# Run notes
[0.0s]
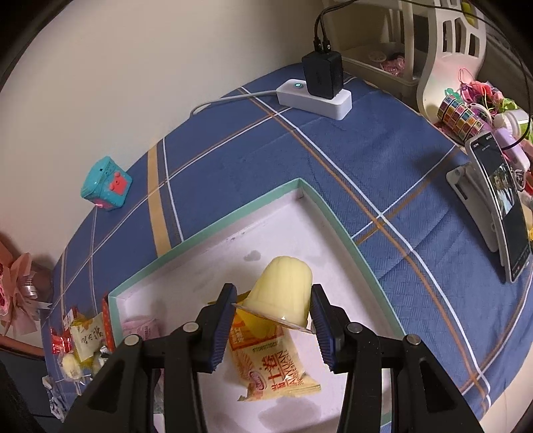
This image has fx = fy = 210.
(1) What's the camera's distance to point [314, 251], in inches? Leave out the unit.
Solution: 7
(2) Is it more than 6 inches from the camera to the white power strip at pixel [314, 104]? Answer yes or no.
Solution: yes
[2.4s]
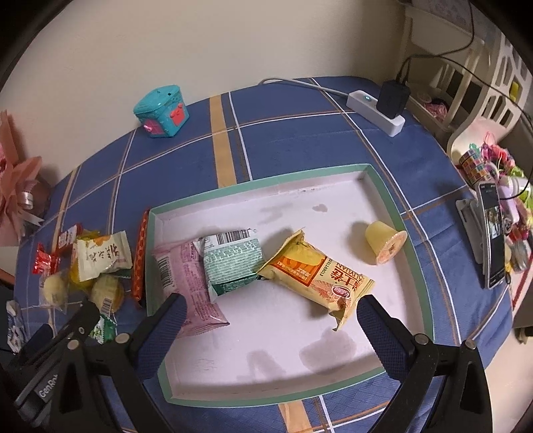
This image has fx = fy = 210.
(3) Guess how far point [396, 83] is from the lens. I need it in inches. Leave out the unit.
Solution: 9
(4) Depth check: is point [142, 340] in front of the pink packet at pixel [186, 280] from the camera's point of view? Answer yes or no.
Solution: yes
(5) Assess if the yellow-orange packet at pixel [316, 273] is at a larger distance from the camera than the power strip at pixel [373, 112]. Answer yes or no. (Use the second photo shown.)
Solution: no
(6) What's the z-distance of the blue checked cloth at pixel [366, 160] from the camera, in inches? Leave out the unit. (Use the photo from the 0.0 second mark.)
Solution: 8
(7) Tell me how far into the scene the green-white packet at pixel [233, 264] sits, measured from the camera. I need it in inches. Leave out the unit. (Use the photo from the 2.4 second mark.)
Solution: 8
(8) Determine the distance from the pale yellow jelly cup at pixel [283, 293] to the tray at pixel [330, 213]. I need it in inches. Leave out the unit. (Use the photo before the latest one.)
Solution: 4
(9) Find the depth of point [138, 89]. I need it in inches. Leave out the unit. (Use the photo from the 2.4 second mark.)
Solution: 12
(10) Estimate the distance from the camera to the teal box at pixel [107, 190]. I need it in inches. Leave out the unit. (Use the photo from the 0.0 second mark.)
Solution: 11
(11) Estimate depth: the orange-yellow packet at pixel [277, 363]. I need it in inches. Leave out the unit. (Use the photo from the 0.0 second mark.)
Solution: 5
